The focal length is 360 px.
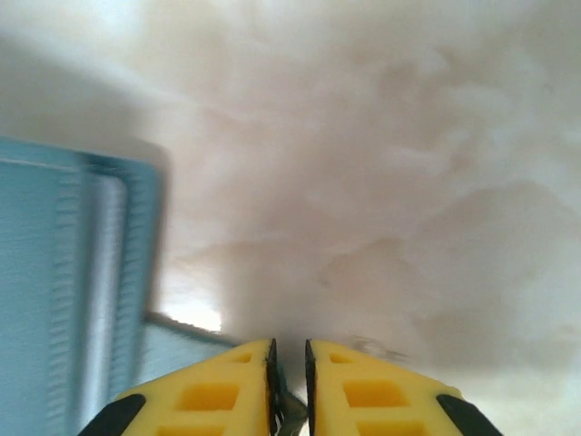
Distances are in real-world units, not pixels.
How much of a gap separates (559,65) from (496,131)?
0.058ft

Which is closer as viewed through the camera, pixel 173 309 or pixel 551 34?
pixel 551 34

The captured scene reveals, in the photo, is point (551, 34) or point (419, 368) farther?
point (419, 368)

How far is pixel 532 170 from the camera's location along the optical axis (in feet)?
0.265

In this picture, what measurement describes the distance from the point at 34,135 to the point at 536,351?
13.9 centimetres

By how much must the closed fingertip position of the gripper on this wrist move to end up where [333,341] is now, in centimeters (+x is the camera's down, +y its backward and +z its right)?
(-0.3, -0.2, 1.1)

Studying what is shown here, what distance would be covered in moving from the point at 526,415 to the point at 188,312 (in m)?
0.095

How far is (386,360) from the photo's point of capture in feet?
0.312

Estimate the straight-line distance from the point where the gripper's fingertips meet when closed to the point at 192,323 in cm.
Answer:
2.9

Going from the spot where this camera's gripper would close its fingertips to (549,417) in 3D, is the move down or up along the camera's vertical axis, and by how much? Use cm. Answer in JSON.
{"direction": "down", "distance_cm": 1.7}

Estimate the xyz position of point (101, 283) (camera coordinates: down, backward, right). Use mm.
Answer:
(16, -92, -49)

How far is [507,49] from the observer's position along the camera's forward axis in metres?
0.076

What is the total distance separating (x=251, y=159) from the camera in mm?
86

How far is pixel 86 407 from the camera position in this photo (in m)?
0.104

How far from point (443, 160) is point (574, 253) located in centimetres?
3.9

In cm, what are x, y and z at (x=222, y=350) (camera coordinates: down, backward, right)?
(3.5, -9.9, -1.9)

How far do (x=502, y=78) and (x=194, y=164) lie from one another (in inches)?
2.85

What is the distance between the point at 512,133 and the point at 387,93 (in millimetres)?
30

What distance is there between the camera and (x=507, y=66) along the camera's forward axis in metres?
0.076

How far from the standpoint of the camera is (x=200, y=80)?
0.271ft

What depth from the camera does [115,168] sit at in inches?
3.40

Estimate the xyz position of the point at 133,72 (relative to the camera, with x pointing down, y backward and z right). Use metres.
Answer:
(-0.035, -0.083, -0.037)

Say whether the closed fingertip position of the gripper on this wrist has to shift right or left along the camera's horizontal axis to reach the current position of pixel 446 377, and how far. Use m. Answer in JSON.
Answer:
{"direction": "right", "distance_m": 0.041}

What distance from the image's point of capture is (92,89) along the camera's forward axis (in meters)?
0.085
